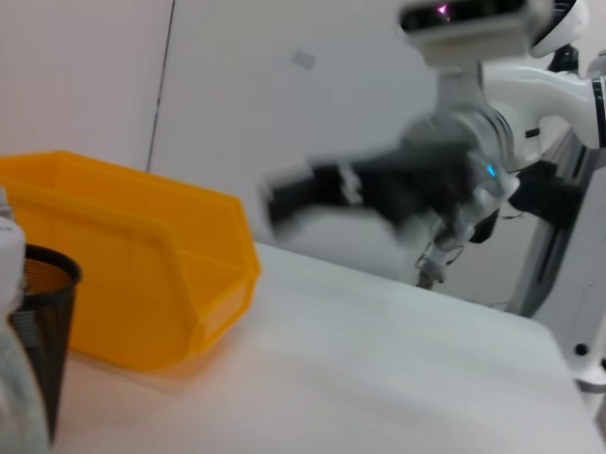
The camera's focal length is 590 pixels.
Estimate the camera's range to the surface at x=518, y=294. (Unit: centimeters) 215.8
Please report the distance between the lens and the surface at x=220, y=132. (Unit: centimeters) 85.2
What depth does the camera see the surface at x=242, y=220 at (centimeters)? 52.2
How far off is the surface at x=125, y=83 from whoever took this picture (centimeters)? 75.8
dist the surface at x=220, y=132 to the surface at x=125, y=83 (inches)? 6.0
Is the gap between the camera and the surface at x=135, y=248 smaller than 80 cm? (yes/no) yes
